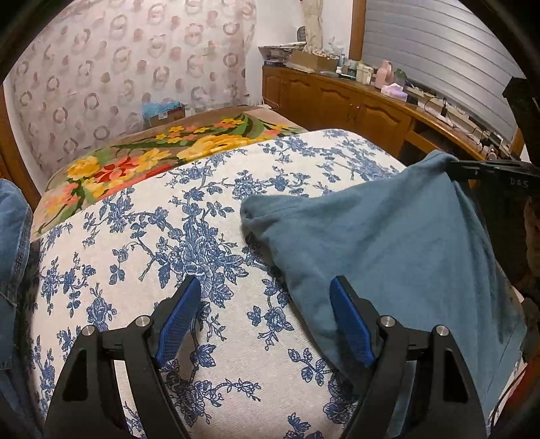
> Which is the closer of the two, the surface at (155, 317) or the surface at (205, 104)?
That's the surface at (155, 317).
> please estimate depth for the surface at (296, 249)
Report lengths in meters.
Estimated at 0.12 metres.
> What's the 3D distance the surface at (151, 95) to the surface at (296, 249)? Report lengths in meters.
Best guess: 1.83 metres.
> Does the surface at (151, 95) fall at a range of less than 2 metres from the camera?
Yes
